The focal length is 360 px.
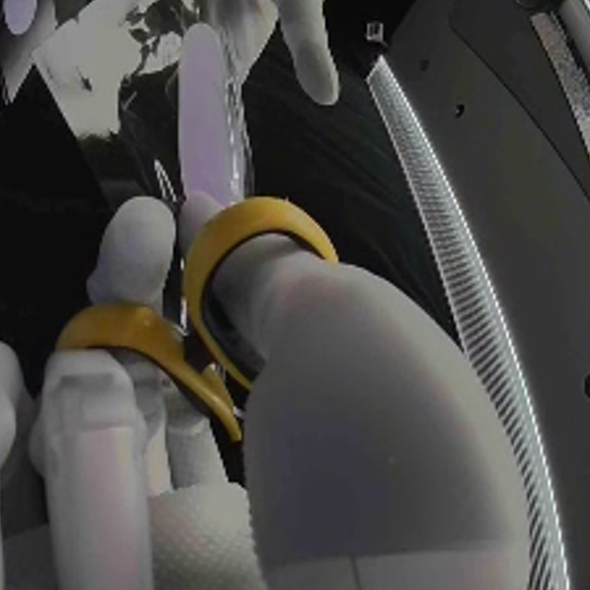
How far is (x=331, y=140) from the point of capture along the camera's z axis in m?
1.73

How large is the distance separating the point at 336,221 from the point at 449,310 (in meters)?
0.76

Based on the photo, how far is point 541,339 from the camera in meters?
1.27

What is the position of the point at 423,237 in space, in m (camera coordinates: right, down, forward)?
(0.723, -0.258, 1.934)

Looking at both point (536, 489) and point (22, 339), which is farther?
point (536, 489)

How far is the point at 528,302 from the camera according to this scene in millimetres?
1360

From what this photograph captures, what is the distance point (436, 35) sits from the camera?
7.110ft

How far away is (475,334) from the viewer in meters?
1.56

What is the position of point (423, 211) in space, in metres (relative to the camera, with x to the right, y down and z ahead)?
(0.760, -0.393, 2.018)

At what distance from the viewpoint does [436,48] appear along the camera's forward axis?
7.079ft

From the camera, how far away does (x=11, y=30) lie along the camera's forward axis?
26.2 cm

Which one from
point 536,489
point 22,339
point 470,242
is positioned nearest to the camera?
point 22,339

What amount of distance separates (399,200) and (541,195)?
76.9cm

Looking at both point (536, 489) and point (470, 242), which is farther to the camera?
point (470, 242)

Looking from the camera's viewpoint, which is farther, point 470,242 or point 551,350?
point 470,242

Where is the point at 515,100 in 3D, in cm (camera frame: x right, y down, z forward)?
(114.5, -78.5, 155.7)

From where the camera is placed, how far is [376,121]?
7.813ft

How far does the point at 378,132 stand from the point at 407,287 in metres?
1.12

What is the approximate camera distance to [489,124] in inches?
66.77

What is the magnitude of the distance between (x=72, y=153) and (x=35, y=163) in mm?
100

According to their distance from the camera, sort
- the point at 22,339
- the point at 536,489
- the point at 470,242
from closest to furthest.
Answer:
1. the point at 22,339
2. the point at 536,489
3. the point at 470,242

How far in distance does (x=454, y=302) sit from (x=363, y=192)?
630 mm

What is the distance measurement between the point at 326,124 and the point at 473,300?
1011 mm
